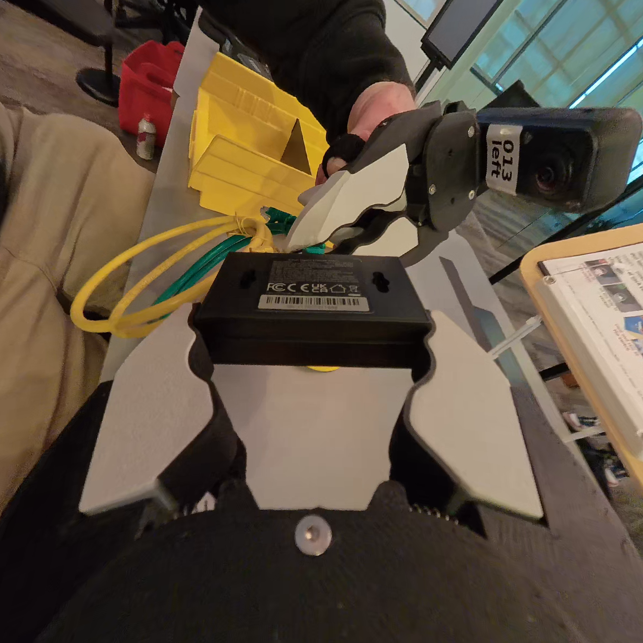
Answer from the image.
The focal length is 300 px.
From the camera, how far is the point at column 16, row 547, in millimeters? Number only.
48
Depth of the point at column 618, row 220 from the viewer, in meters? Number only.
5.137
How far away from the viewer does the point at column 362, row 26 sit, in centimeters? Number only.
23.3
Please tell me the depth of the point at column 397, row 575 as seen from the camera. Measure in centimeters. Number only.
4.5
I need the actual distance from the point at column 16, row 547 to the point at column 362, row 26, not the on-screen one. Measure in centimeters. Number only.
32.9
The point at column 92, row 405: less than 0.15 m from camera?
Yes.
